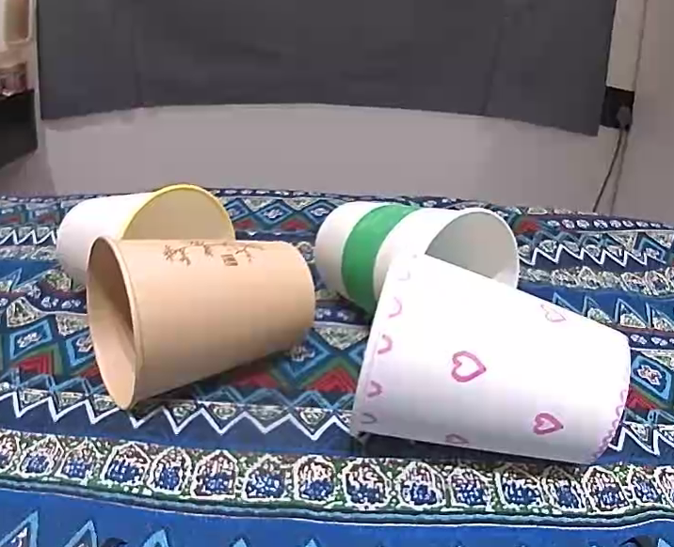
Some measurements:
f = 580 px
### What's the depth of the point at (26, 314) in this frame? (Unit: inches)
about 11.8 inches

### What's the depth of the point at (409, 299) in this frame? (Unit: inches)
about 7.3 inches

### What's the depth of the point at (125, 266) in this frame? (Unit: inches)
about 8.0 inches

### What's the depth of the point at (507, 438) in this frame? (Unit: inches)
about 7.3 inches

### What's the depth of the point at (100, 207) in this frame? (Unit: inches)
about 11.7 inches

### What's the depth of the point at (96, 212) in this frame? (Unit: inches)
about 11.5 inches

